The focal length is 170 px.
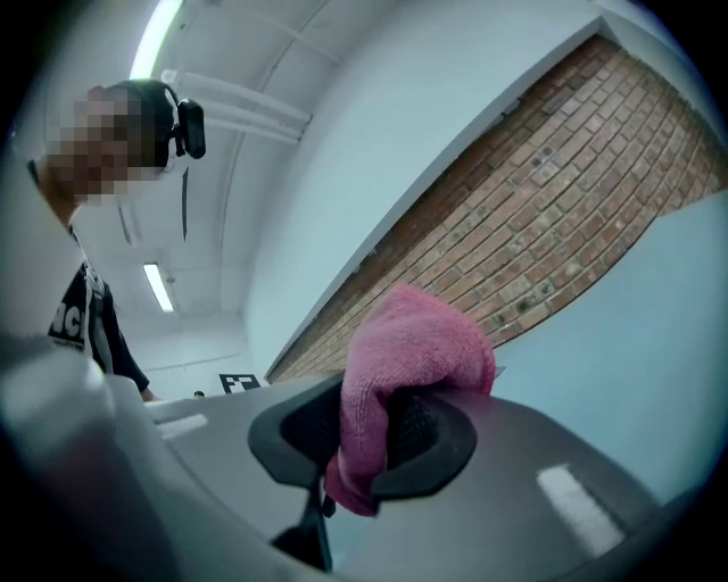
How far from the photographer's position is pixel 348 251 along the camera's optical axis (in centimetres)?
84.6

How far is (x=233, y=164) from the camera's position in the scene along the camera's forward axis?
1.380m

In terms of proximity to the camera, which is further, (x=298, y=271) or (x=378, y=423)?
(x=298, y=271)

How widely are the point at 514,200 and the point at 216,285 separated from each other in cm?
428.9

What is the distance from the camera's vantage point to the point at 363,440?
0.080 meters

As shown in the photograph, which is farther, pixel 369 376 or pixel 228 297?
pixel 228 297

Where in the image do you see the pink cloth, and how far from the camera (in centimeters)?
(398,370), 7.8 centimeters

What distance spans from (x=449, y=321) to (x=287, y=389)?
0.089 metres

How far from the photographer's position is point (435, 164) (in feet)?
1.753

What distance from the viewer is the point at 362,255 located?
86.9 cm

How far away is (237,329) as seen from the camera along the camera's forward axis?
11.118 feet

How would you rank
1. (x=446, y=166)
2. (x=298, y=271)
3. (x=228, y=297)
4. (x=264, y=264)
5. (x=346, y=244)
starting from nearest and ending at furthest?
1. (x=446, y=166)
2. (x=346, y=244)
3. (x=298, y=271)
4. (x=264, y=264)
5. (x=228, y=297)

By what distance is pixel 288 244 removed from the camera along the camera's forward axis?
135.9 centimetres

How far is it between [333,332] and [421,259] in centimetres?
81.3

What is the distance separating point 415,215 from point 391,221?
0.369 ft

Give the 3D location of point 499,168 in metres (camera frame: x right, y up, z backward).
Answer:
(0.493, 0.438, -0.465)

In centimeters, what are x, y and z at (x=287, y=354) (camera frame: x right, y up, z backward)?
(-99.0, -83.8, -194.2)

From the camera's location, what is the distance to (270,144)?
140.2 centimetres
